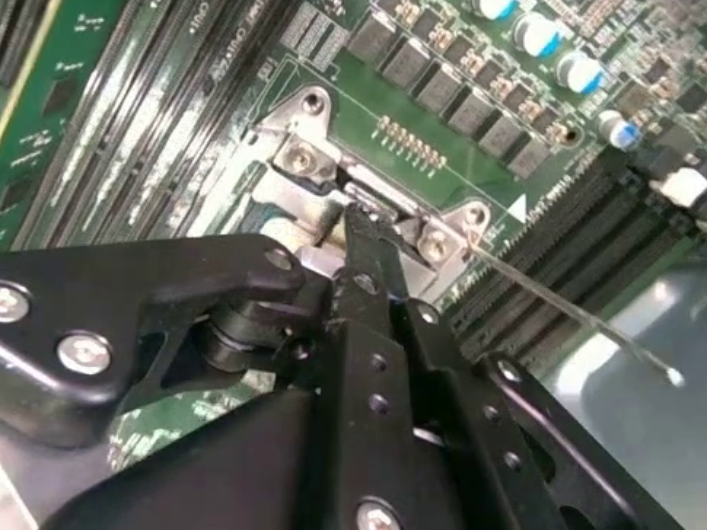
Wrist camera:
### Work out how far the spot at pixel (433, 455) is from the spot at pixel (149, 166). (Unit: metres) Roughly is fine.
roughly 0.11 m

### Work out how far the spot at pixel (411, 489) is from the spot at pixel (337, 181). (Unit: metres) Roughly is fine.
roughly 0.10 m

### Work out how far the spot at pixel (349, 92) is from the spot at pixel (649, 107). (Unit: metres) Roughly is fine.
roughly 0.08 m

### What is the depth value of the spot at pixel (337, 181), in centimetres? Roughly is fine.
Its depth is about 16 cm.

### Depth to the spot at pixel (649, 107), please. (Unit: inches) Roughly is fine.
6 in from the camera.

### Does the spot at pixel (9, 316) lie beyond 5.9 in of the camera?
no

